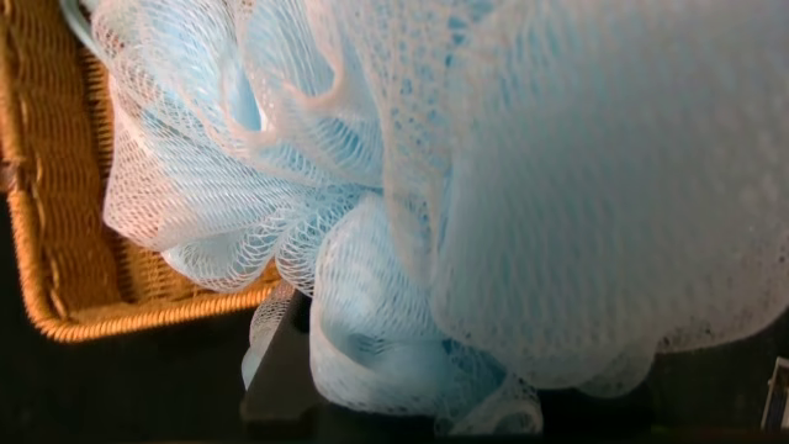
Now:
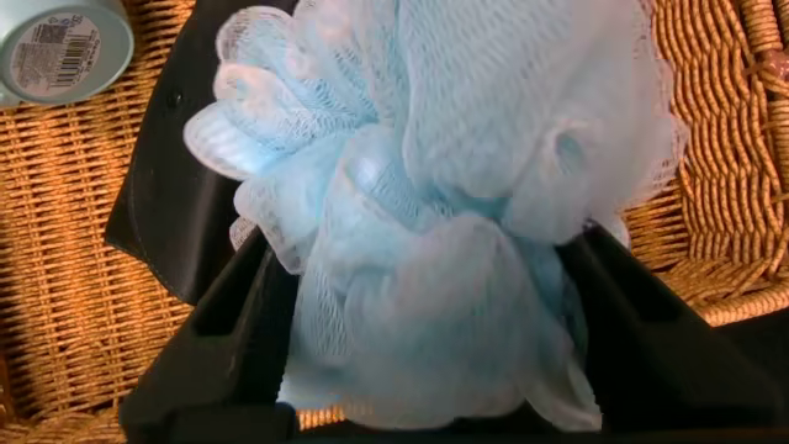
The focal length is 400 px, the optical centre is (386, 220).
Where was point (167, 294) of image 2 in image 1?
hidden
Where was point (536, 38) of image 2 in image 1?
out of view
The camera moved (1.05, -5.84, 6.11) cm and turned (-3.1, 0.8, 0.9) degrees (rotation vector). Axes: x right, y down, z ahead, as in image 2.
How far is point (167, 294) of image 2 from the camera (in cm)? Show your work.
Same point in image 1: hidden, so can't triangulate
Depth by eye ~ 21.3 cm
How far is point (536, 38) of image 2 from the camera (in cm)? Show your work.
Same point in image 1: out of view, so can't triangulate
Depth by eye ~ 7.8 cm
